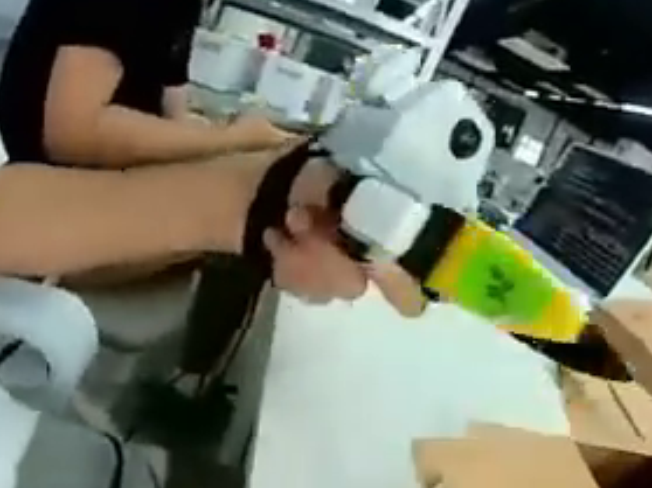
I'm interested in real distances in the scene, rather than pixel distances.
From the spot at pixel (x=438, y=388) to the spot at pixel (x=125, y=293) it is 56 cm.
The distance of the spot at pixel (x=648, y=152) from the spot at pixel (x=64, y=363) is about 600 cm.
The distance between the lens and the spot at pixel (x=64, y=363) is 36 cm.
